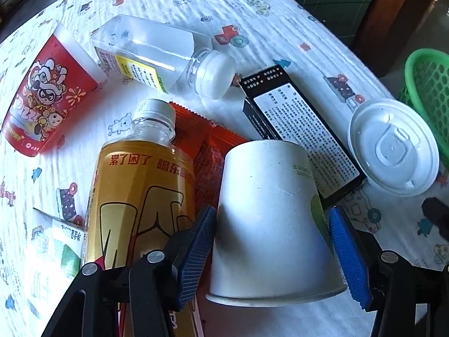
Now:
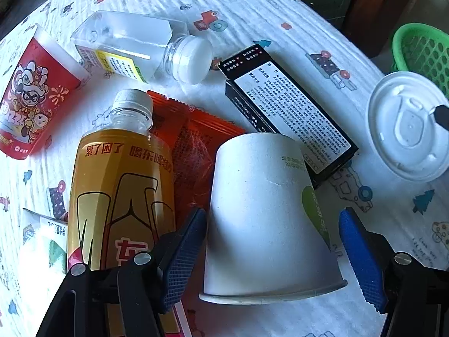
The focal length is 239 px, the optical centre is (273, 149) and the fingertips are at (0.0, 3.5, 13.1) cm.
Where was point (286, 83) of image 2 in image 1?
[303, 107]
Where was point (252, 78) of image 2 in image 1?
[271, 99]
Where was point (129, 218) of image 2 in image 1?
[155, 231]
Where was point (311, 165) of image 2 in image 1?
[320, 190]
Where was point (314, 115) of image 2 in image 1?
[327, 141]
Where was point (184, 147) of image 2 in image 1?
[204, 162]
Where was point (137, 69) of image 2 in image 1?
[159, 79]
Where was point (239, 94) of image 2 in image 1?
[257, 112]
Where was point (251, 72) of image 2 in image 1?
[271, 92]
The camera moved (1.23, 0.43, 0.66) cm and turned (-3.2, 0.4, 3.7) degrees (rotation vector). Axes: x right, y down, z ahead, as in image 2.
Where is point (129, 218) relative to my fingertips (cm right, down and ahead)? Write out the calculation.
Match in image 1: (155, 231)
Lens distortion: too large to triangulate
Depth ≈ 9.1 cm
Right of the camera ≈ -6.5 cm
Down from the camera ≈ 3.1 cm
Offset = (right, down, depth) − fingertips = (-6.5, 3.1, 9.1) − (0.0, 3.5, 13.1) = (-6.5, -0.4, -4.0) cm
Between the fingers? no
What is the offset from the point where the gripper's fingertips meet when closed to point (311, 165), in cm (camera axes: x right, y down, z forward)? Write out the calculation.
Match in image 1: (320, 190)
Lens distortion: small
Corrected for the turn = (320, 190) rotated by (3.2, -0.4, -3.7) degrees = (320, 173)
Disparity in x = 320 − 311 = 9 px, too small to triangulate
Depth ≈ 15.5 cm
Right of the camera = (x − centre x) × depth / focal length = (311 − 273) × 15.5 / 239 = 2.5 cm
Down from the camera = (y − centre y) × depth / focal length = (165 − 149) × 15.5 / 239 = 1.0 cm
Offset = (right, down, depth) − fingertips = (2.5, 1.0, 15.5) − (0.0, 3.5, 13.1) = (2.5, -2.5, 2.4) cm
Between the fingers? no
